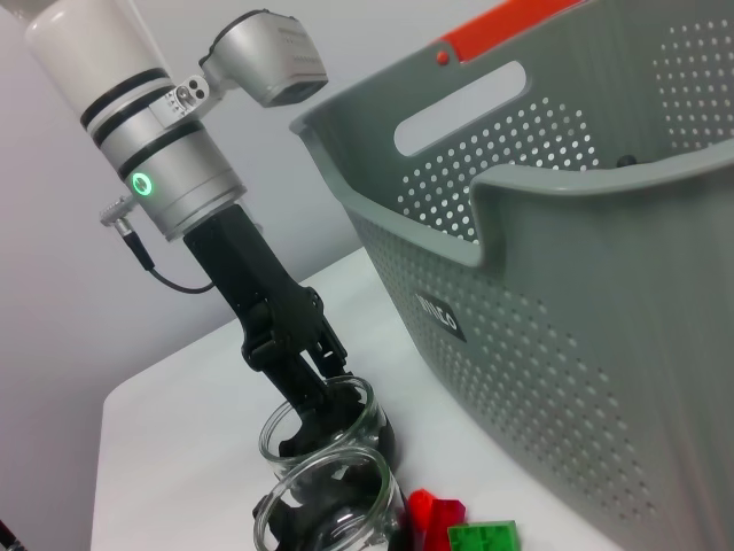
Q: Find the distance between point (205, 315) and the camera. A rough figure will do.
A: approx. 31 inches
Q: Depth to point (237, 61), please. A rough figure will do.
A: approx. 14 inches
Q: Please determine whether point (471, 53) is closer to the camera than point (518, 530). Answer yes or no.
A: no
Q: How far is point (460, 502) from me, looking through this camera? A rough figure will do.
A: approx. 14 inches
